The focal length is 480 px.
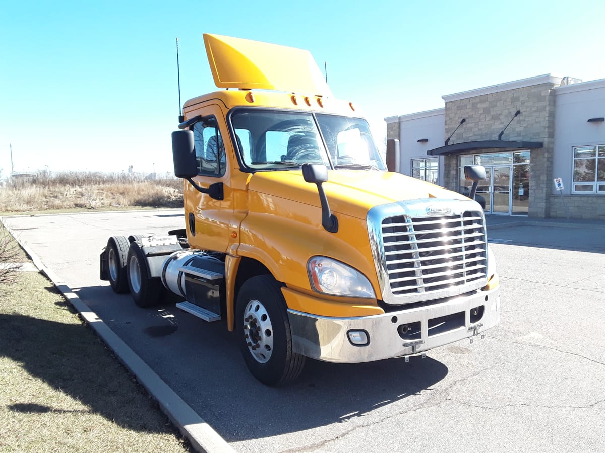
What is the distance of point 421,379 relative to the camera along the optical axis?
4.50m

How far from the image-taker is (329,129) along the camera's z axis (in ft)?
17.3

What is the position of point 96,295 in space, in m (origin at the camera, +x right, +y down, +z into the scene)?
(-3.50, 1.17, 8.12)

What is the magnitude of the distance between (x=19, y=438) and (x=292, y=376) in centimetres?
206

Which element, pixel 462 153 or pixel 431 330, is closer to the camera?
pixel 431 330

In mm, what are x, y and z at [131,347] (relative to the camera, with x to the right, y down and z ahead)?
(-1964, 1390, 5516)

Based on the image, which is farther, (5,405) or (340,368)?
(340,368)

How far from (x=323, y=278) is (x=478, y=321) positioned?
1532 millimetres

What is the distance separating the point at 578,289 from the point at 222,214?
6.28 metres

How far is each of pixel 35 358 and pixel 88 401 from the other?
124cm

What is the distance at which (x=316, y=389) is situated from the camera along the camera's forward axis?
14.2 ft

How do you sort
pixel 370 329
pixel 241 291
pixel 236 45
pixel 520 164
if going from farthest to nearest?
pixel 520 164 → pixel 236 45 → pixel 241 291 → pixel 370 329

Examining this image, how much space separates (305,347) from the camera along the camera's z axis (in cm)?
380

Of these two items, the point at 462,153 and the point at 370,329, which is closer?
the point at 370,329

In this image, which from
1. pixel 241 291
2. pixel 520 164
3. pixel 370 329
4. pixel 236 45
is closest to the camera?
pixel 370 329

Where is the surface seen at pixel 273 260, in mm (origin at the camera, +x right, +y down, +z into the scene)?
(-245, 288, 4055)

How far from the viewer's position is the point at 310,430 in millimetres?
3631

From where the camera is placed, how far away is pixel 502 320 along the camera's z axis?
20.7 ft

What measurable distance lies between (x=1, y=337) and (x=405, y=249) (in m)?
4.42

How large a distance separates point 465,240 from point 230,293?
224 centimetres

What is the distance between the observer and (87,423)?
3.54 metres

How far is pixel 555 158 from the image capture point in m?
21.8

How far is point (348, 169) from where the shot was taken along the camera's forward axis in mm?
5078
